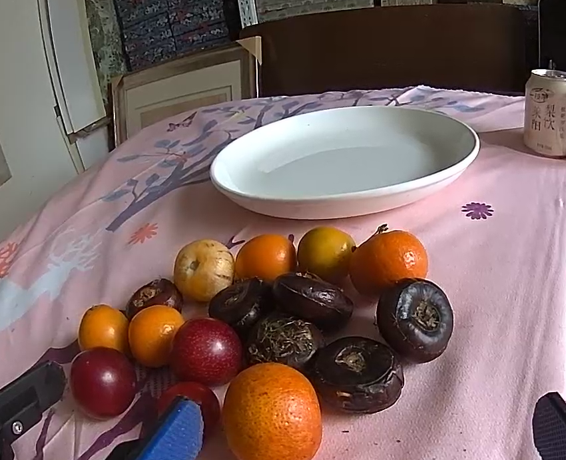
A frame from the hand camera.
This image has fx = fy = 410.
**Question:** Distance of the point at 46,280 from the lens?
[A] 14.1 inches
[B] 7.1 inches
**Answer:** A

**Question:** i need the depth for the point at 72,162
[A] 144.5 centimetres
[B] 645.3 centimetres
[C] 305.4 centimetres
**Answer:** A

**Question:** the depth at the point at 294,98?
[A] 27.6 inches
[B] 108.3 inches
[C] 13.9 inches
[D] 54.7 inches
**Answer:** A

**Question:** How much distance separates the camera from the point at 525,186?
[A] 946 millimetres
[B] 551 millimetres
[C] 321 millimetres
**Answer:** C

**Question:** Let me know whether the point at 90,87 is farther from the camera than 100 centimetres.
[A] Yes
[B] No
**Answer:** A

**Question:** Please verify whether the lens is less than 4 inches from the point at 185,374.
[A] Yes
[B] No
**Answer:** B

